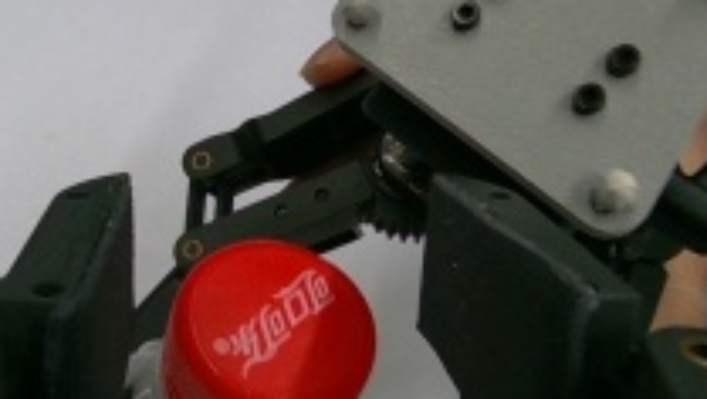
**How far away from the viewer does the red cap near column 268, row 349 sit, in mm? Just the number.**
108

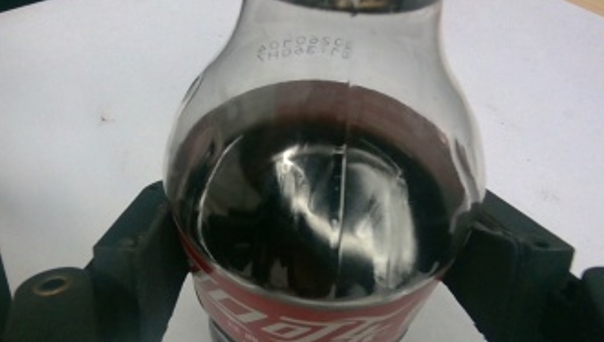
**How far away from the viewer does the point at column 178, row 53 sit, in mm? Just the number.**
322

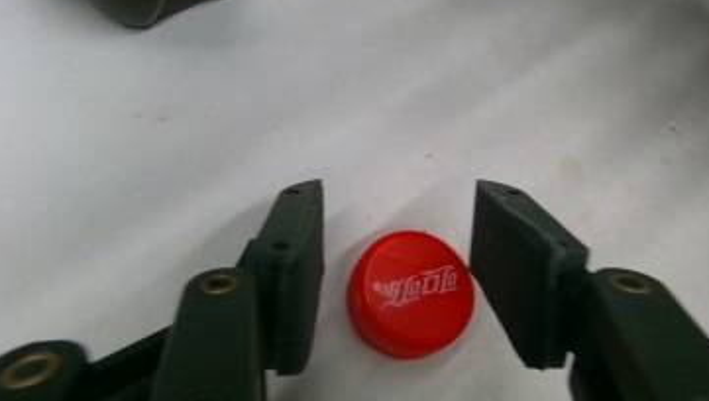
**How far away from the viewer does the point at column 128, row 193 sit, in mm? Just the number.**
110

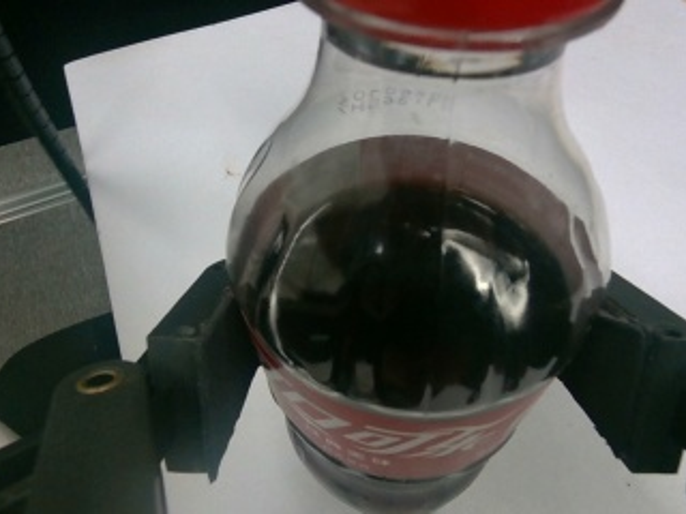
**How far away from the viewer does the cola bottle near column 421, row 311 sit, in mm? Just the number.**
64

